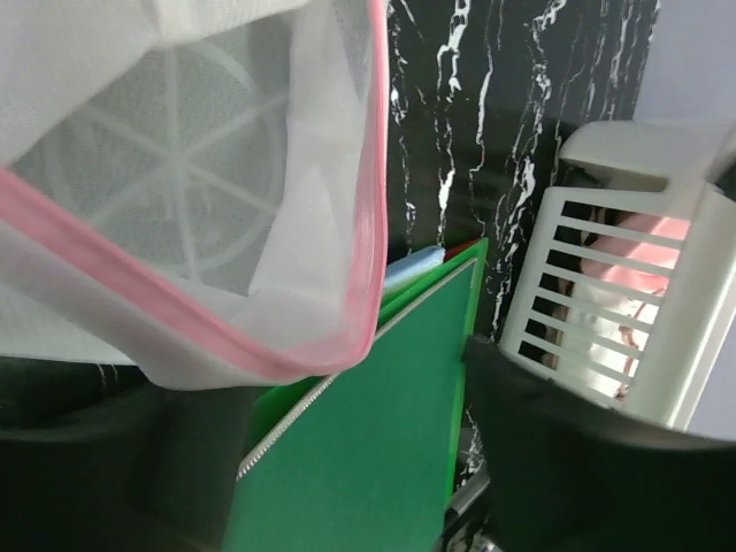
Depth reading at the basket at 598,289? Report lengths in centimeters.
37.3
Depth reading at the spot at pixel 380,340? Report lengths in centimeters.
24.4
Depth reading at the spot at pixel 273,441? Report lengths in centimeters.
17.5
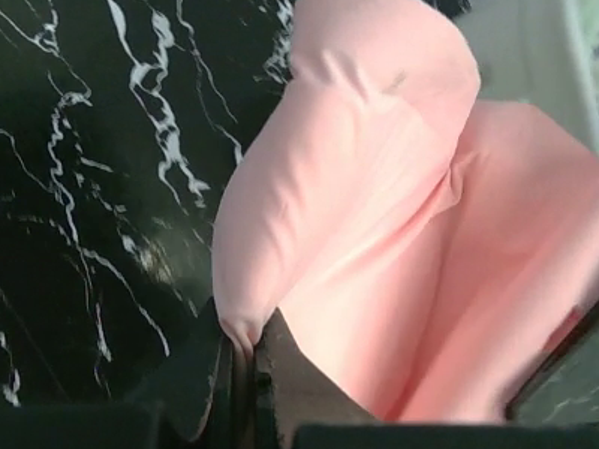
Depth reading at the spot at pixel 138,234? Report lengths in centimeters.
31.0
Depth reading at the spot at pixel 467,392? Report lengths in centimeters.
17.9
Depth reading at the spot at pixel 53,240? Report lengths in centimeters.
27.9
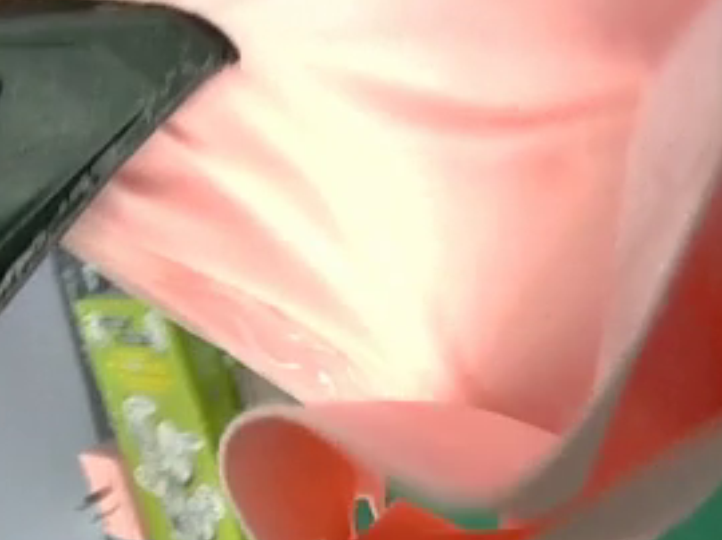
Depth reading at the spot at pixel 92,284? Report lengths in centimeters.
74.2
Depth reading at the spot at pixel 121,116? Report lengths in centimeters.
16.7
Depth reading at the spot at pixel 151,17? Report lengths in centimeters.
15.7
